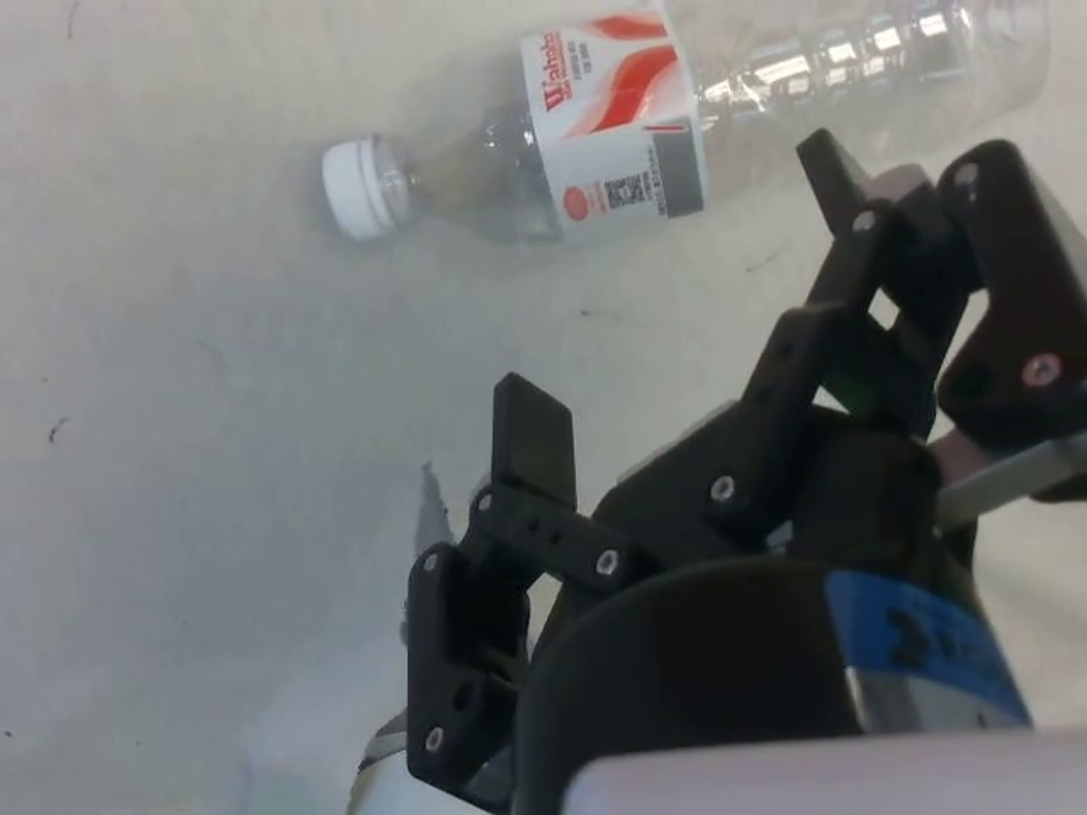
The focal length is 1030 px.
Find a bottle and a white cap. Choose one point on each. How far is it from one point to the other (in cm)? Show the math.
Bottle: pixel (617, 123), depth ~ 30.8 cm
White cap: pixel (357, 191), depth ~ 33.9 cm
Gap in the image plane ~ 8.4 cm
Depth gap = 33.9 - 30.8 = 3.1 cm
Distance = sqrt(gap in the image plane**2 + depth gap**2) = sqrt(8.4**2 + 3.1**2) = 9.0 cm
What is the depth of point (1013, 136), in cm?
39.4
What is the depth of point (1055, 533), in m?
0.528
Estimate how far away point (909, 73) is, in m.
0.305
